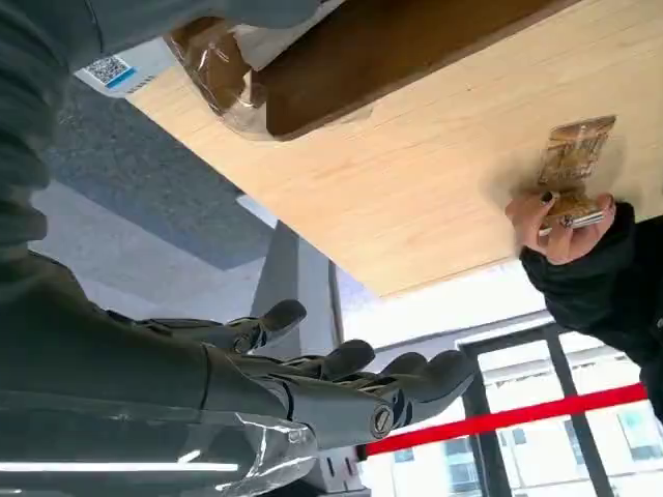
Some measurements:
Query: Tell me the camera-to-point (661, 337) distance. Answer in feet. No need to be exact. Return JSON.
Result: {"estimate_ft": 2}
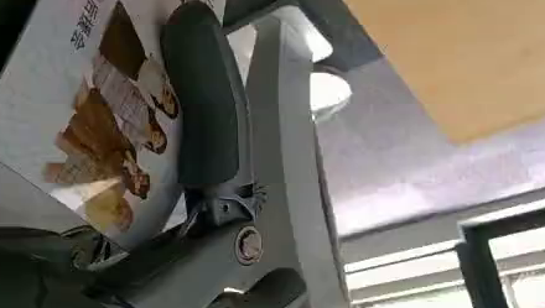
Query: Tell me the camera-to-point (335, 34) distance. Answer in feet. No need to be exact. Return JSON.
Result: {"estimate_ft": 5}
